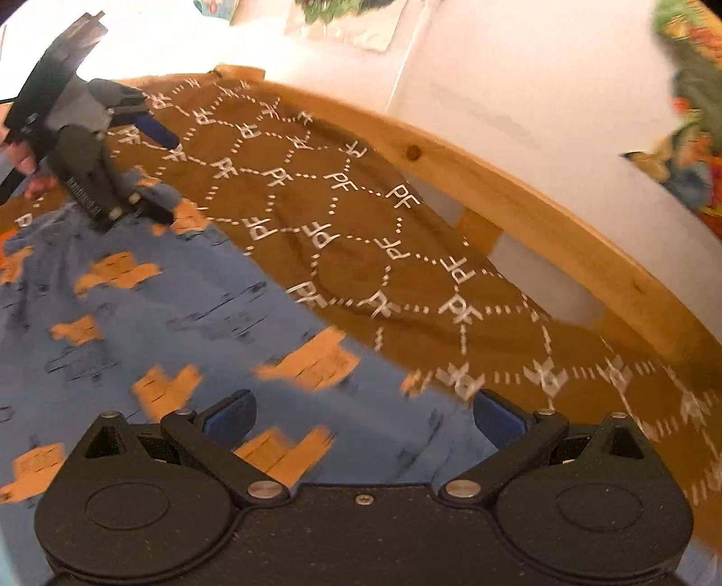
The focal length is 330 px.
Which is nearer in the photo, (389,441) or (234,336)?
(389,441)

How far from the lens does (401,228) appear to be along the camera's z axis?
360 millimetres

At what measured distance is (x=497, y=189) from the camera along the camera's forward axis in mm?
322

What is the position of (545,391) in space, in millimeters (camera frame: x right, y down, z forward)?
(148, 68, 245)

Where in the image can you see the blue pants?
(136, 325)

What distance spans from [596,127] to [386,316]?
0.319 m

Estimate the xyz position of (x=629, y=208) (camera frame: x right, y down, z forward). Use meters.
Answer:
(0.292, -0.112, 0.278)

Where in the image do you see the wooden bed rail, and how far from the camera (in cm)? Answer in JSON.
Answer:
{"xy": [519, 203], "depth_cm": 31.2}

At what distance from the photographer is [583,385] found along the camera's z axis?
24.2cm

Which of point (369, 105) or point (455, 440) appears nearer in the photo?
point (455, 440)

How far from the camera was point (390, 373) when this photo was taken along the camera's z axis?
254 millimetres

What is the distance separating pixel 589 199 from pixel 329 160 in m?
0.315

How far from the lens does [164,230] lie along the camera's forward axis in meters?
0.299

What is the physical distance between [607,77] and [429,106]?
240mm

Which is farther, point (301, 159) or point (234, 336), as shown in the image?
point (301, 159)

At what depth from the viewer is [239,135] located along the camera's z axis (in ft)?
1.256

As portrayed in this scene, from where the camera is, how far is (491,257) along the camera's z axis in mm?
354

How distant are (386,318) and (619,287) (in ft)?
0.780

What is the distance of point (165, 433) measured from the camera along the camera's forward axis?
0.238 feet
